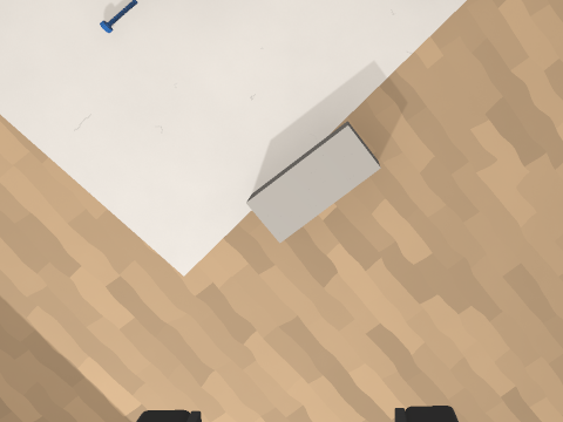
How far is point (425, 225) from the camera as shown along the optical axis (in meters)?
0.36

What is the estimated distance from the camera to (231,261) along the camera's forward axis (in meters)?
0.38

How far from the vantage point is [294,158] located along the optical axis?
1.172 feet

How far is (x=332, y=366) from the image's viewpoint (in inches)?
15.49

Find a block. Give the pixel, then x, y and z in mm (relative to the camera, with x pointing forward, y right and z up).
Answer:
[313, 182], at (337, 19, 17)

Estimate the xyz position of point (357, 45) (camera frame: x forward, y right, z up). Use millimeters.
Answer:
(335, 45, 98)

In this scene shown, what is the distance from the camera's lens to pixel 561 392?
382mm

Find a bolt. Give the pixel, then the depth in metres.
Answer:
[117,16], 0.341 metres

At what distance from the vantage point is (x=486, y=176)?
0.35 metres

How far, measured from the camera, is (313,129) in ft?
1.15

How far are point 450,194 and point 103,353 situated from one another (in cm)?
25.1

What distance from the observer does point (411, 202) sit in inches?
14.09

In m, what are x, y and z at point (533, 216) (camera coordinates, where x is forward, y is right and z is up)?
(0.352, 0.161, -0.004)
